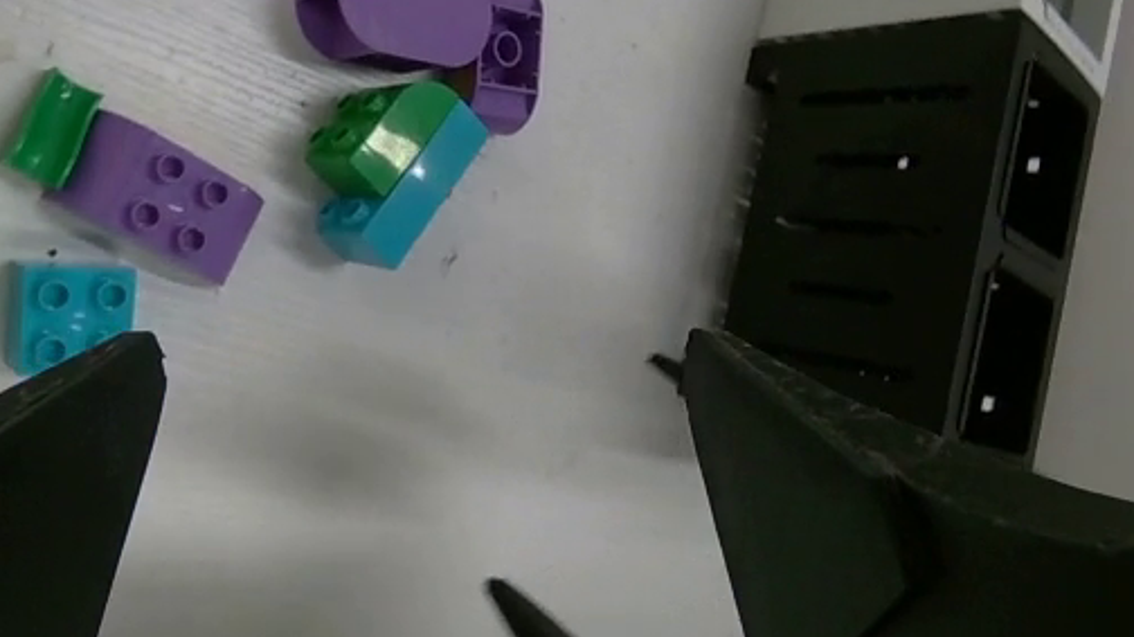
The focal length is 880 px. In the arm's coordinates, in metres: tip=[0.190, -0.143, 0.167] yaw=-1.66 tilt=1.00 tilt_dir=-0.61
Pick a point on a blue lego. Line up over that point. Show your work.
Blue lego: at (68, 309)
Spot straight below the gripper: (144, 284)
Error right in the picture ≈ -0.022 m
Error up in the picture ≈ -0.006 m
Picture right, in the arm's axes = (cos(yaw), sin(yaw)) = (cos(-1.66), sin(-1.66)) = (-0.089, -0.996)
Picture up, in the arm's axes = (-sin(yaw), cos(yaw)) = (0.996, -0.089)
Move = error right × picture right + error up × picture up = -0.022 × (-0.089, -0.996) + (-0.006) × (0.996, -0.089) = (-0.004, 0.022) m
New position = tip + move = (0.190, -0.143) + (-0.004, 0.022) = (0.186, -0.121) m
Length of the move = √((-0.004)² + 0.022²) = 0.022 m
Already lined up (within 0.02 m)? 0.022 ≥ 0.02, so no
